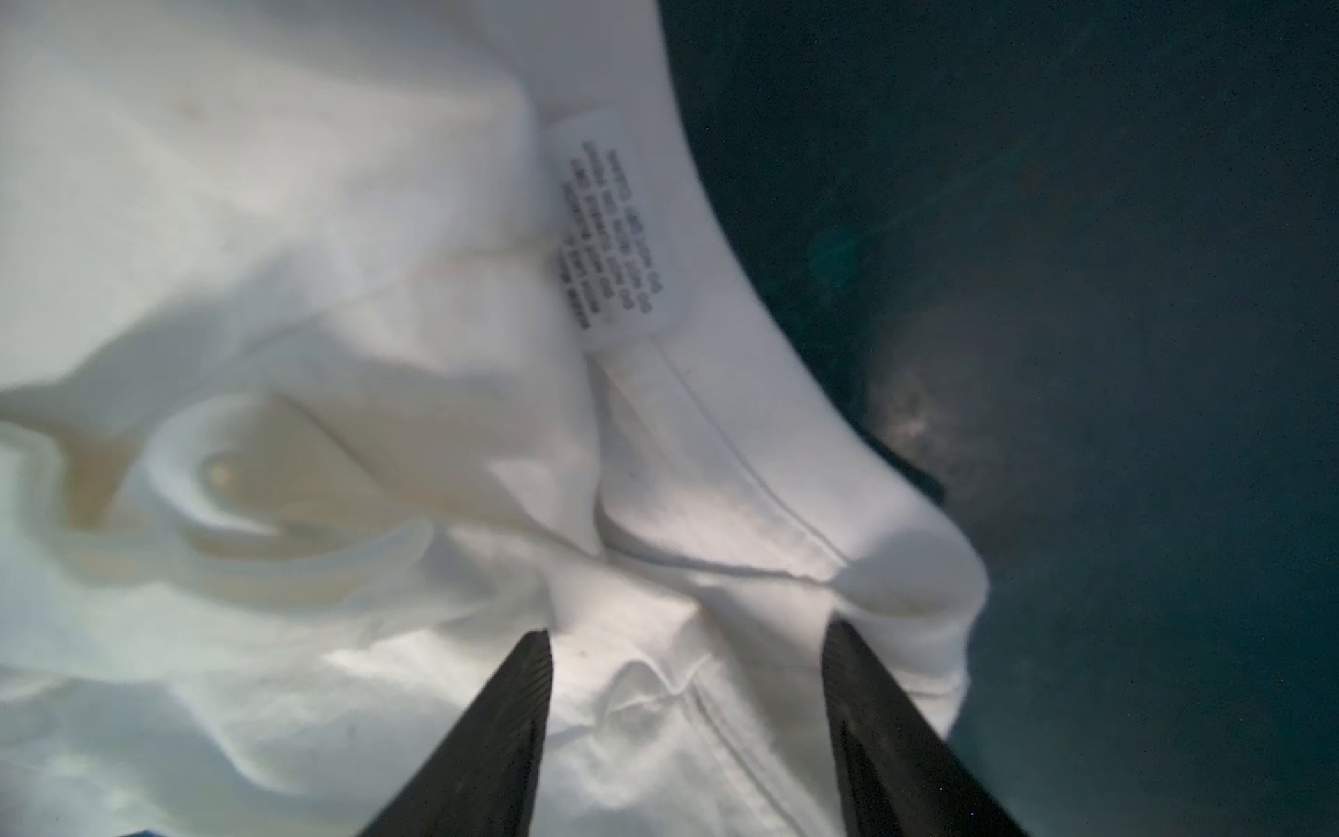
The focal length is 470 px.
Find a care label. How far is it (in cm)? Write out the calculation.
Pixel: (612, 239)
Opposite edges: (562, 238), (660, 213)
Size in pixels = √((660 − 562)² + (238 − 213)²) = 101 px
True size ≈ 1.5 cm
Depth = focal length × true size / size in pixels = 470 × 1.5 / 101 = 7.0 cm
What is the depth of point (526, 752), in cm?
8.1
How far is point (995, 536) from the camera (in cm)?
8.5
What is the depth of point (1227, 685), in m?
0.092
